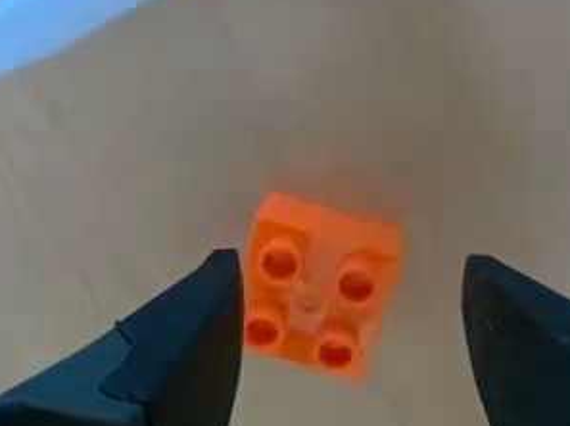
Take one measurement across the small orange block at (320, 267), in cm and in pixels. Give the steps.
Actual size ≈ 3.4 cm
Opposite edges: (297, 361), (335, 207)
Apparent size = √((335 − 297)² + (361 − 207)²) = 159 px
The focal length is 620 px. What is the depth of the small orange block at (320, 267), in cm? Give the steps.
Depth = focal length × actual size / apparent size = 620 × 3.4 / 159 = 13.3 cm
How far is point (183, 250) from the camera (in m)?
0.152
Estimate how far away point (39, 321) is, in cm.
16.1
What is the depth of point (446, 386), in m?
0.152
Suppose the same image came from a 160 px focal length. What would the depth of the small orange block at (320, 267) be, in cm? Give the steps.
Depth = focal length × actual size / apparent size = 160 × 3.4 / 159 = 3.4 cm
